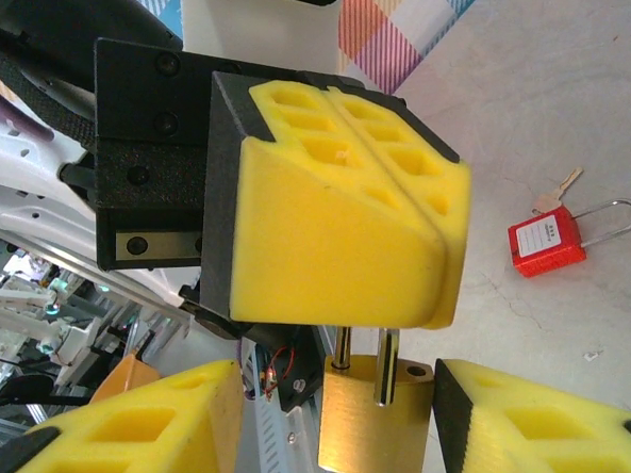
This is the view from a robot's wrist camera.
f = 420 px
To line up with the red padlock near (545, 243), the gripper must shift right.
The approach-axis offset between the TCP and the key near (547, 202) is 24.7 centimeters.
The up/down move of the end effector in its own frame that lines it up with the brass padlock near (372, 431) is 0.6 centimeters down.
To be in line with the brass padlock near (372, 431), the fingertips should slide 0.7 centimeters to the right.
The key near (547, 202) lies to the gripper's right.
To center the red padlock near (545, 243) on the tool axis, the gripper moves 15.2 centimeters to the right and 7.3 centimeters down.
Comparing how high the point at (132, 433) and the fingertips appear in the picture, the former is lower.
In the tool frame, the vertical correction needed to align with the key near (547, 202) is 6.4 centimeters down.
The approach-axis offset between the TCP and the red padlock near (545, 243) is 19.6 centimeters.
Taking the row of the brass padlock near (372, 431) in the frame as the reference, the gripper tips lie above it.
